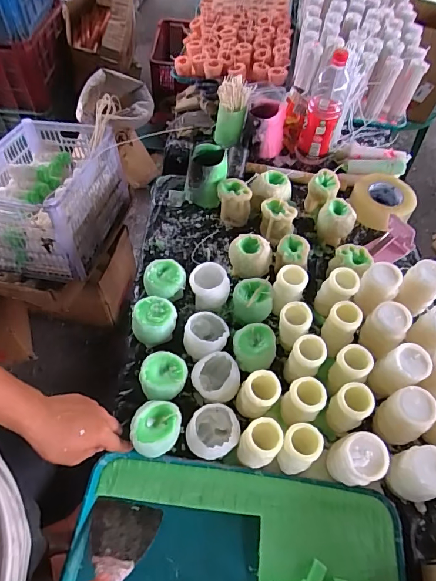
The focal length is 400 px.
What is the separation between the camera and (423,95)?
1.608m

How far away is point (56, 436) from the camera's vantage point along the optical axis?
478mm

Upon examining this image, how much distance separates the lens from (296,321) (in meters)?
0.651

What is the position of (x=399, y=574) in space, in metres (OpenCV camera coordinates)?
(0.240, 0.376, 0.526)

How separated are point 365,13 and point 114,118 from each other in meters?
0.902

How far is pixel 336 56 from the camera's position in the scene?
2.761 ft

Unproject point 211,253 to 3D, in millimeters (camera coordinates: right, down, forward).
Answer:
(-14, -77, 827)

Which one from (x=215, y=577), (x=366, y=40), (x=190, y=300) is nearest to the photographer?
(x=215, y=577)

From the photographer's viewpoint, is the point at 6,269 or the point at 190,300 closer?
the point at 190,300

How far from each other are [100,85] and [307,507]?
161.2cm

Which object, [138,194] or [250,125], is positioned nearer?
[250,125]

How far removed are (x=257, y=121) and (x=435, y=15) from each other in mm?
1457

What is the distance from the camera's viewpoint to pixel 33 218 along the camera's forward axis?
3.141 feet

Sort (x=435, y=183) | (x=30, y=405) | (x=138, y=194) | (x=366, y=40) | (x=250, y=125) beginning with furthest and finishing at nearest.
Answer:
(x=435, y=183) → (x=138, y=194) → (x=366, y=40) → (x=250, y=125) → (x=30, y=405)

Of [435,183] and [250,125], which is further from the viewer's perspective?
[435,183]

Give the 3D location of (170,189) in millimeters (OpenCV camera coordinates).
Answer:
(-107, -229, 902)

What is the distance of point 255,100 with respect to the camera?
962 mm

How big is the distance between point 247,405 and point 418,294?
0.366 meters

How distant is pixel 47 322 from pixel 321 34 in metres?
1.240

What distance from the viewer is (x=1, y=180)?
1058 mm

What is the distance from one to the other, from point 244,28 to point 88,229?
2.679ft

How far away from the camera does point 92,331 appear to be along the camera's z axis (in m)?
1.411

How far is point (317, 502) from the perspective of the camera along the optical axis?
1.868 ft
